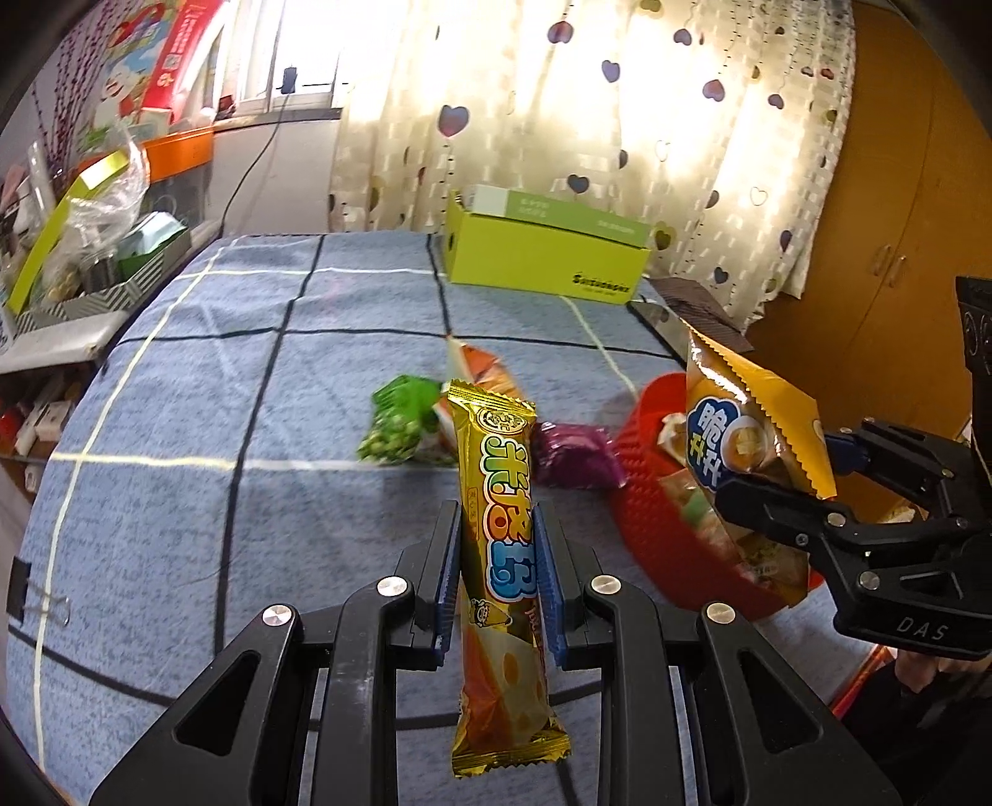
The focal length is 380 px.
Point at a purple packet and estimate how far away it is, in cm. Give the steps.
Position in the image: (573, 457)
Endpoints: (577, 488), (581, 425)
Span in pixels = √((581 − 577)² + (488 − 425)²) = 63 px
True span ≈ 4.3 cm
Distance from the camera = focal length × true span / span in pixels = 380 × 4.3 / 63 = 25.9 cm
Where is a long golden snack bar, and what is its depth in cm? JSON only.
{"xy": [508, 726], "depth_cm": 7.9}
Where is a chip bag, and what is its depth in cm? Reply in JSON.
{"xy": [749, 421], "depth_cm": 11.7}
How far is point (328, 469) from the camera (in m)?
0.225
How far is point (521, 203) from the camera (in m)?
0.396
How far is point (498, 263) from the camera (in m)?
0.446
